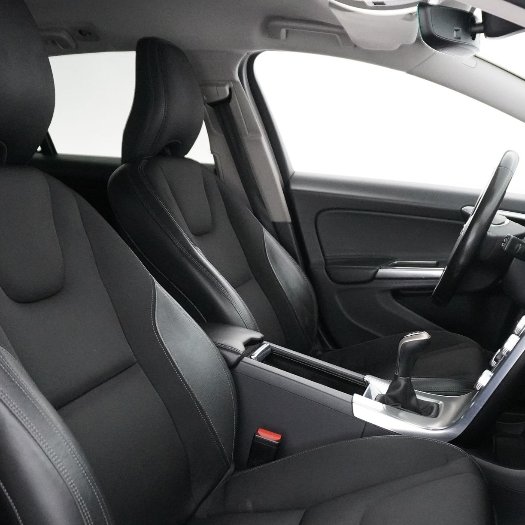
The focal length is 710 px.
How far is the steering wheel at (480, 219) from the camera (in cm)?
164.0
